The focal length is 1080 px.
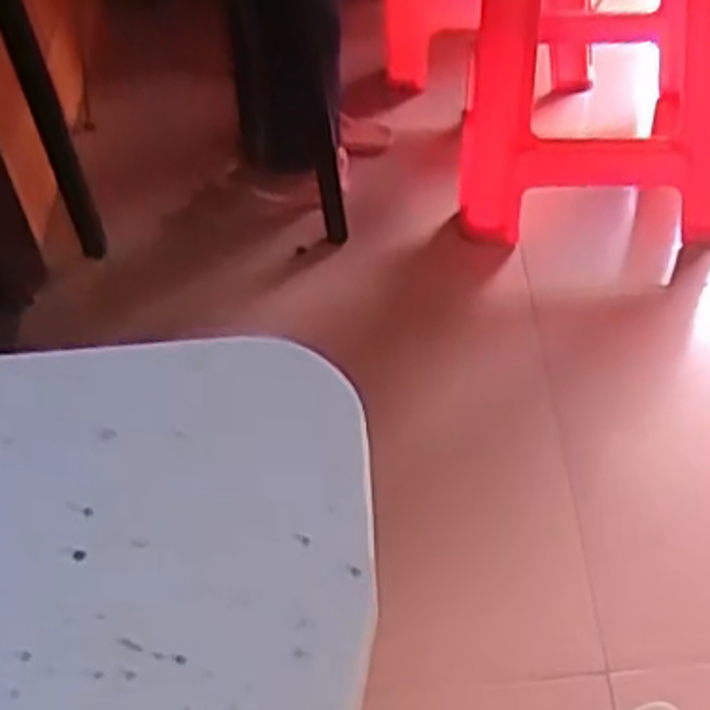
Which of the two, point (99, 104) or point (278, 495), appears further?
point (99, 104)

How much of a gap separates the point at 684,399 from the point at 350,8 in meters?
1.130

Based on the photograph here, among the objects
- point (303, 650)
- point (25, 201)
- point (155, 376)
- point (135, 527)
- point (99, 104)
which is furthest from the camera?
point (99, 104)

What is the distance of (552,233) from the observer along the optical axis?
1.768m

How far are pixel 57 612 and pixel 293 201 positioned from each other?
1.496 meters

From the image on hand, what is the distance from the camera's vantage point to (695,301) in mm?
1762

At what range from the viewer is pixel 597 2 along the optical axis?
7.160ft

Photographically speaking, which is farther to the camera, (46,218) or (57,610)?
(46,218)

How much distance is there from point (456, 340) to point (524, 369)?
112mm

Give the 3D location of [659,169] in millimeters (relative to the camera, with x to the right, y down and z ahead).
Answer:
(481, -289, 1711)

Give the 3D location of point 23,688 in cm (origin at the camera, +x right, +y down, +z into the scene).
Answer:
(-9.6, 9.7, 31.6)

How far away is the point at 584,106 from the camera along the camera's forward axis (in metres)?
2.346

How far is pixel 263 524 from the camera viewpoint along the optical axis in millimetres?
348

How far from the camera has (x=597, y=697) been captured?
1.110m

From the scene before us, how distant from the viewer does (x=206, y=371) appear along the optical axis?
0.397 meters

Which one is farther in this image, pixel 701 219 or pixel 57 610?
pixel 701 219

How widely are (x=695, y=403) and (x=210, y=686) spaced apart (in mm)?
1602

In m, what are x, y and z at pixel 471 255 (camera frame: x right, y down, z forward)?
(0.192, -0.157, 1.784)

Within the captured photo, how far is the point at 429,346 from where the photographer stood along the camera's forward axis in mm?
1647

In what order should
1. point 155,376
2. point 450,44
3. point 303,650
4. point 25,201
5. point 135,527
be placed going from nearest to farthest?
point 303,650, point 135,527, point 155,376, point 25,201, point 450,44

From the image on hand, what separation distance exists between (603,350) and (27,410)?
4.524ft

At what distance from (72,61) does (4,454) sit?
5.674ft

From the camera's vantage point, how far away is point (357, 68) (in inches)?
99.07
